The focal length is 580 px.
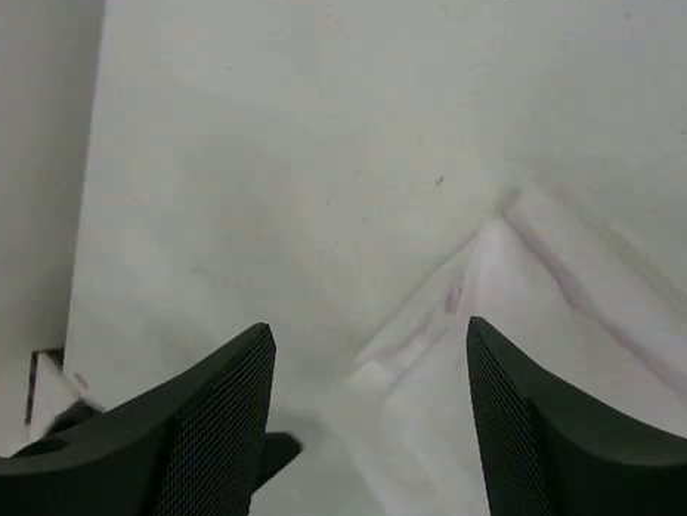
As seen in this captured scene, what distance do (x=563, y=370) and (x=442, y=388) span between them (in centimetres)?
6.6

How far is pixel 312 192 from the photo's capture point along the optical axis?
34.7cm

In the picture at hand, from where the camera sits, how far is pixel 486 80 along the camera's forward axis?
26.2cm

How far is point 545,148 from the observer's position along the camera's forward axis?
0.797ft

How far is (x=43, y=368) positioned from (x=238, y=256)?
0.38m

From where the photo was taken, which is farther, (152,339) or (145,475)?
(152,339)

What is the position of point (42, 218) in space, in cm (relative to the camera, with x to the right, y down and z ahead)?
(-30.7, -4.1, 61.4)

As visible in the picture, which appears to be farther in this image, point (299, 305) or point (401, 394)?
point (299, 305)

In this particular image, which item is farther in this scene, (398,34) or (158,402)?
(398,34)

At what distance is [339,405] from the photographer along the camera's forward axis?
1.113 feet

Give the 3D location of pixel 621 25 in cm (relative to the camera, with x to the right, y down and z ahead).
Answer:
(10.9, -9.1, 21.9)

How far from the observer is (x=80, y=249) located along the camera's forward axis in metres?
0.58

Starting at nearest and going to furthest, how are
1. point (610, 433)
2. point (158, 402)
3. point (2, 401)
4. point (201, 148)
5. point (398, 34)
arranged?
point (610, 433), point (158, 402), point (398, 34), point (201, 148), point (2, 401)

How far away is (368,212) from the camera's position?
0.32 meters

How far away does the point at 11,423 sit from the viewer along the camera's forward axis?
67.8cm

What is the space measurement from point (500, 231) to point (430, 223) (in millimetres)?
40

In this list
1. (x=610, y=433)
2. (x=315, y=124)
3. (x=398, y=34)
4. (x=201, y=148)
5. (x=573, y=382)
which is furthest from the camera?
(x=201, y=148)

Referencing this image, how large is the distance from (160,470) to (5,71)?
0.57 meters

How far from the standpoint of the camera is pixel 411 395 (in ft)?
0.99

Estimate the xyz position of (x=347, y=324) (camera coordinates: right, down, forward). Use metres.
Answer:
(0.003, 0.038, 0.331)

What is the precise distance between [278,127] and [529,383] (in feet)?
0.97

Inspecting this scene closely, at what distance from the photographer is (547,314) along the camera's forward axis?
0.25 meters

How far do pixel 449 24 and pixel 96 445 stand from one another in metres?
0.25
